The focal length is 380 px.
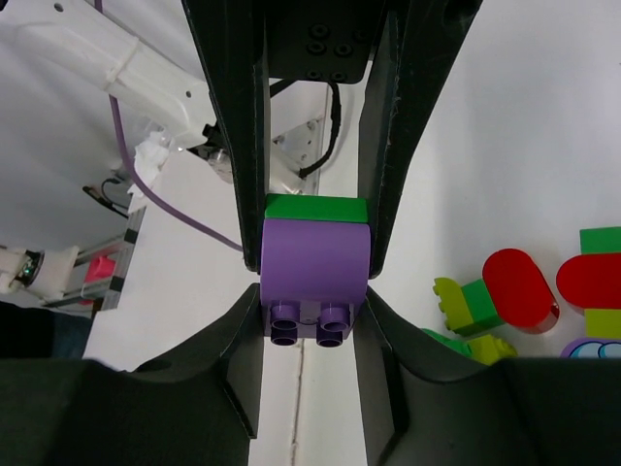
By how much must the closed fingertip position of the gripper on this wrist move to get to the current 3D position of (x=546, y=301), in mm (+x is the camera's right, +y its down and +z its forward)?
(167, 24, 122)

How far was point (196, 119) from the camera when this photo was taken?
39.6 centimetres

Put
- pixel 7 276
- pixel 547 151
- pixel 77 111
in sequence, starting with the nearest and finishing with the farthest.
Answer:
pixel 547 151, pixel 7 276, pixel 77 111

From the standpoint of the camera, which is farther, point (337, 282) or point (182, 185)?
point (182, 185)

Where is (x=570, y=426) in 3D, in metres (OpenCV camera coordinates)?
(0.021, 0.016, 0.031)

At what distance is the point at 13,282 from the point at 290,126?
0.804 metres

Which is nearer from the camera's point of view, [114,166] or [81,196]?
[114,166]

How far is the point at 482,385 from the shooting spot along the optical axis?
43mm

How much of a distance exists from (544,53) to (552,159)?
0.404 feet

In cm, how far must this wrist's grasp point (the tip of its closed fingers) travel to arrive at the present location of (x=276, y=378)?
32.6

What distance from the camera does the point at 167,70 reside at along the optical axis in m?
0.379

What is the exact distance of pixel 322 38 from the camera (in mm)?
133

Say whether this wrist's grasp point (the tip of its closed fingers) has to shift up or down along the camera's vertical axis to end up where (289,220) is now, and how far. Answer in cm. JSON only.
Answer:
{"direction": "up", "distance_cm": 2.7}

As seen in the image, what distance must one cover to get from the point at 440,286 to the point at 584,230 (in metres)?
0.113

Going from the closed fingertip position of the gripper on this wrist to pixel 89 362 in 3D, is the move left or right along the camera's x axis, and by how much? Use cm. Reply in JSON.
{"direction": "left", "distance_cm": 1.8}

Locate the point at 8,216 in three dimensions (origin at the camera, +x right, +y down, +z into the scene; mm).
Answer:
(-1269, -85, 1549)

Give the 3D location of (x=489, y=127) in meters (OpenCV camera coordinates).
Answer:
(0.175, -0.112, 0.386)

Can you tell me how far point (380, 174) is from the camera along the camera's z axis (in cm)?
11.1

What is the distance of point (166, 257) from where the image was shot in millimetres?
714

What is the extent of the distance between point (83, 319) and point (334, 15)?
1.153 meters

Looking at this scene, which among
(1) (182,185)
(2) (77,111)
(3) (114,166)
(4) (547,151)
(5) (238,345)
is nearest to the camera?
(5) (238,345)

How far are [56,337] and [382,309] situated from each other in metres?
1.106

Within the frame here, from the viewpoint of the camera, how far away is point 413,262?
386 millimetres

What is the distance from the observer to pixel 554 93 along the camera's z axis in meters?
0.354

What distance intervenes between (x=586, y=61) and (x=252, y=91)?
1.251 ft

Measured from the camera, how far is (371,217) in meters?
0.119

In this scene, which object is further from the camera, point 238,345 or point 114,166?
point 114,166
